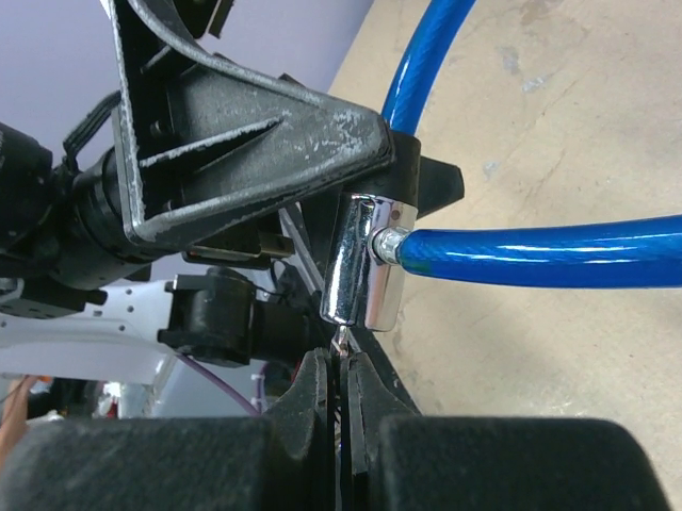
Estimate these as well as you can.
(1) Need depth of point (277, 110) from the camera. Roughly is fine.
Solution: Depth: 14 cm.
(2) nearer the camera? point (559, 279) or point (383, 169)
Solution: Pretty sure it's point (559, 279).
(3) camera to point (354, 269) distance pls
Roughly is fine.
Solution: It's 13 cm away.
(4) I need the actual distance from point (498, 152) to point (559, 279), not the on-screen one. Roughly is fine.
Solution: Somewhere around 29 cm.
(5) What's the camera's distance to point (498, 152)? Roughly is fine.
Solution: 36 cm from the camera.
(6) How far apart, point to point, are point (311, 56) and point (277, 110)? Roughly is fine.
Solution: I'd say 55 cm.
